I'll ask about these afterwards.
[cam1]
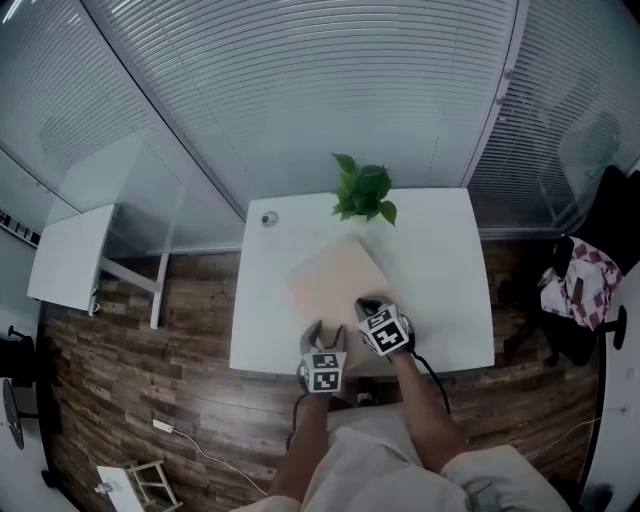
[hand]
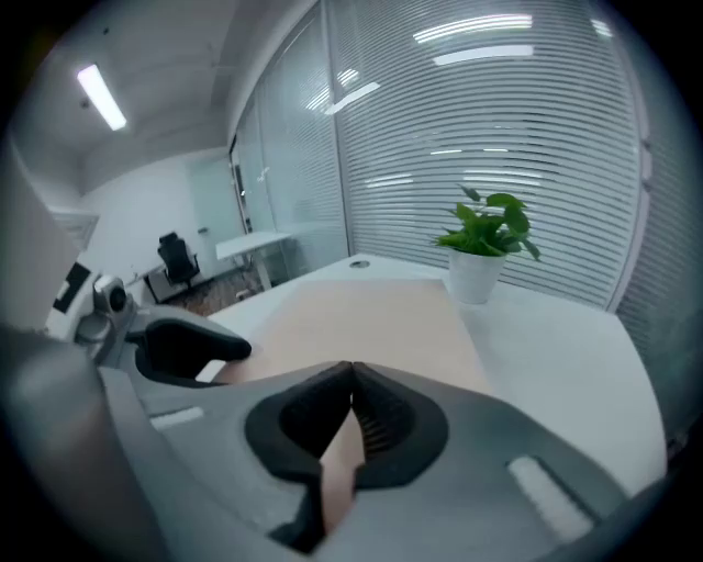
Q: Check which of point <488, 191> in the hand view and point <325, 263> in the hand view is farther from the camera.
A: point <325, 263> in the hand view
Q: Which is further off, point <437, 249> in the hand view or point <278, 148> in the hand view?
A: point <278, 148> in the hand view
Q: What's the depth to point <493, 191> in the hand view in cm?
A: 35.2cm
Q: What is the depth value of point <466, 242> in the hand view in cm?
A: 24.5cm
